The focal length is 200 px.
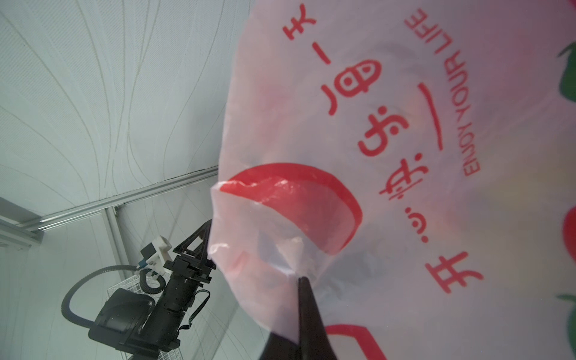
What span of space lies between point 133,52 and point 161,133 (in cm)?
24.3

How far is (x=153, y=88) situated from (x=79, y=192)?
0.422 metres

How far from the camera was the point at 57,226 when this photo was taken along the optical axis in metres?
0.627

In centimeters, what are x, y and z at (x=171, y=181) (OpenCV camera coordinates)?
(-48.5, 1.4, 79.9)

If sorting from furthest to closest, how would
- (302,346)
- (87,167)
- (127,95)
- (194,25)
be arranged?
(87,167) > (127,95) > (194,25) > (302,346)

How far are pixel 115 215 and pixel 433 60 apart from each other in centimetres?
92.4

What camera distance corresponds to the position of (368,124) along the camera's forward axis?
0.322ft

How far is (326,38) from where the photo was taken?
0.093 m

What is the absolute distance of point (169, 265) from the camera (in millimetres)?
384

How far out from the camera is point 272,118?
0.317 feet

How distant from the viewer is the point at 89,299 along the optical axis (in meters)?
0.592

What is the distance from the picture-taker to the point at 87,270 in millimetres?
614

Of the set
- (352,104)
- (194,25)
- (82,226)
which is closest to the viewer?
(352,104)

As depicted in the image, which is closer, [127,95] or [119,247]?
[127,95]

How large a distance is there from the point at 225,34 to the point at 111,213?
67.5 centimetres

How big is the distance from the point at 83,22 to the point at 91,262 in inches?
25.36

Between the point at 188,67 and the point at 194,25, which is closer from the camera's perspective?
the point at 194,25

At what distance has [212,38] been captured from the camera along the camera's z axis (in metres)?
0.431

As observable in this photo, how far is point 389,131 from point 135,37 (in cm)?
46.1

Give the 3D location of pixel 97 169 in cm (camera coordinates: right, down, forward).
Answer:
(-54.7, -2.2, 56.2)

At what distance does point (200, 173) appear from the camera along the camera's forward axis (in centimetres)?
86.1

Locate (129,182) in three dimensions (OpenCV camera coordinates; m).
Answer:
(-0.558, 0.014, 0.684)

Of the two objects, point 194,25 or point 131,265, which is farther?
point 131,265
